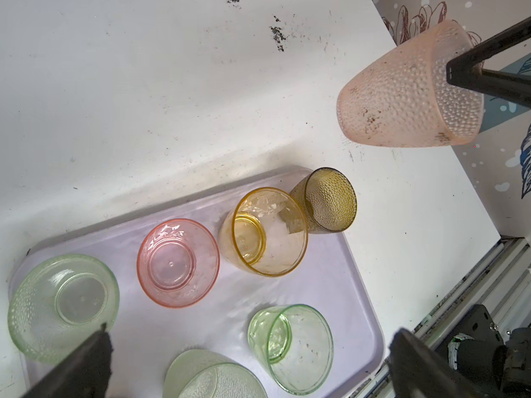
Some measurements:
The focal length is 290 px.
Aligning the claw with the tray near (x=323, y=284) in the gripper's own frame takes 4.1 in to the right and 8.1 in down.
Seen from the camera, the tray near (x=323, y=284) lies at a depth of 15.4 in.
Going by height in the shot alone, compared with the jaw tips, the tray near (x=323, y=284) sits higher.
